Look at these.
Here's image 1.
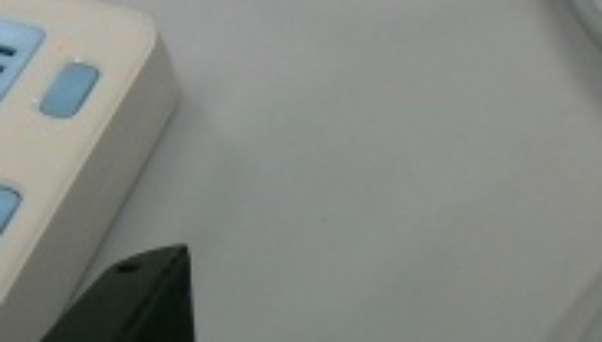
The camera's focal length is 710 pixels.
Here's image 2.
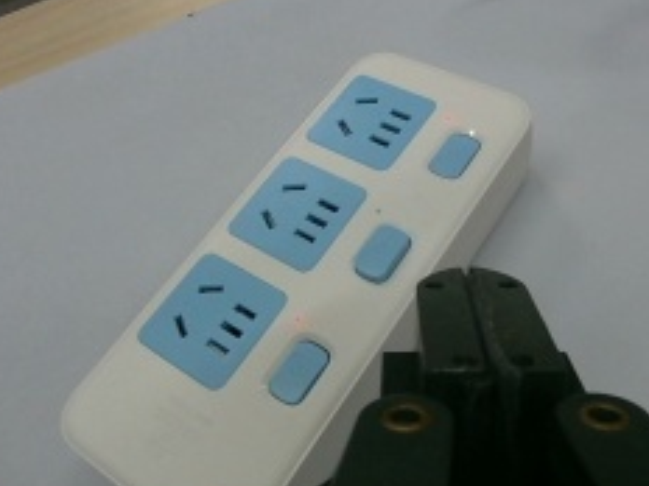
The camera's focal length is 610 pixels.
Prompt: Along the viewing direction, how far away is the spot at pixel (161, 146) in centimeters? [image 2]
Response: 27.1 centimeters

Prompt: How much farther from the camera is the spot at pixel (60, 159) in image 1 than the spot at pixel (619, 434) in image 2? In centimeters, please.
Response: 12.9 centimeters

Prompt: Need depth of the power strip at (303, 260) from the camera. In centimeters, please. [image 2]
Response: 18.5 centimeters

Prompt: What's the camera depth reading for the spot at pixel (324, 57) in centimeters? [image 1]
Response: 24.0 centimeters

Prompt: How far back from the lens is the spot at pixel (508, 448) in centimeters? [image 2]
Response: 7.6 centimeters

